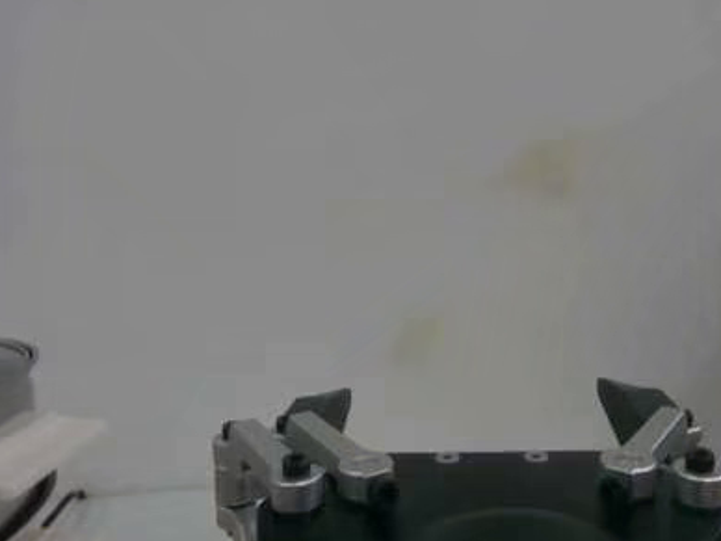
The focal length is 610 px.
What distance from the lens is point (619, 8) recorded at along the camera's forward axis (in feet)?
2.004

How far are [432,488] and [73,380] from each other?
61.4cm

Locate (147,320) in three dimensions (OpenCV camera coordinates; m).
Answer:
(-0.215, 0.051, 0.668)

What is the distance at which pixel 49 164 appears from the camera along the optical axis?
2.133 feet

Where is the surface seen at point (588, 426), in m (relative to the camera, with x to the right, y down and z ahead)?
(0.258, 0.177, 0.668)

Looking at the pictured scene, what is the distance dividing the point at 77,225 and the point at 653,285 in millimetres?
611

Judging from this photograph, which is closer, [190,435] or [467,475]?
[467,475]

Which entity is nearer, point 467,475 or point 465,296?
point 467,475

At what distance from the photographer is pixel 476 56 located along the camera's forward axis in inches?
24.48

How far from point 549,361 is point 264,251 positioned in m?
0.329

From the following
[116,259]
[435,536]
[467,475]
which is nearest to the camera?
[435,536]

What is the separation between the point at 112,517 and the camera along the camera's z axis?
2.104 feet

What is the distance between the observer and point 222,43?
628mm

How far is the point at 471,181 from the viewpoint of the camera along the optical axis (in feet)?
2.097

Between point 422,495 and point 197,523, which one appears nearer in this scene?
point 422,495

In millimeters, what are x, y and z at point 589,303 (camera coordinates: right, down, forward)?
(255, 37, 652)

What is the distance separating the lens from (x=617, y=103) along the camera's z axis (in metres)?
0.624

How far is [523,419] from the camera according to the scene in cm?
66.9

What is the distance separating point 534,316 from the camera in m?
0.655

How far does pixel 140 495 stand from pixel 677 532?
650 mm

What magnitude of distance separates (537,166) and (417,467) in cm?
53.0

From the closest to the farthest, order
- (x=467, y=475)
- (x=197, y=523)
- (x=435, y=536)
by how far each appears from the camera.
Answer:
(x=435, y=536) < (x=467, y=475) < (x=197, y=523)

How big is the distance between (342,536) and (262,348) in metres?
0.540
